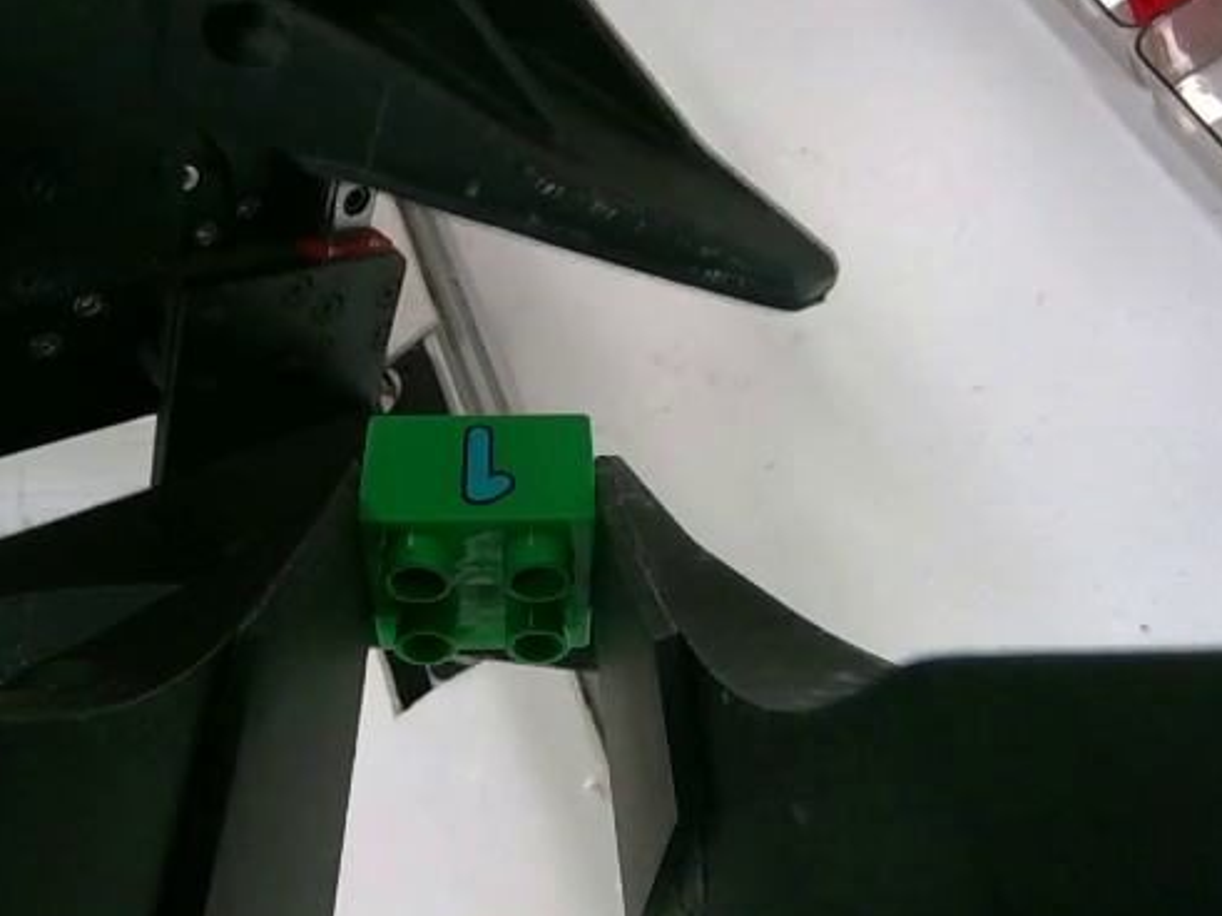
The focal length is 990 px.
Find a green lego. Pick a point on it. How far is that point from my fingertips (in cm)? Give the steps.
Where the fingertips would meet: at (485, 480), depth ~ 14.9 cm
Green lego: at (479, 506), depth ~ 12.7 cm
Forward = object depth - fingertip depth = 12.7 - 14.9 = -2.2 cm
Right of the fingertips ~ 0.0 cm
Down from the fingertips ~ 0.1 cm
Total distance = sqrt(forward**2 + right**2 + down**2) = sqrt((-2.2)**2 + 0.0**2 + 0.1**2) = 2.2 cm
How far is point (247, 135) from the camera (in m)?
0.119
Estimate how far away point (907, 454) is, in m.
0.434
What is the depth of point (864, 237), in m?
0.468
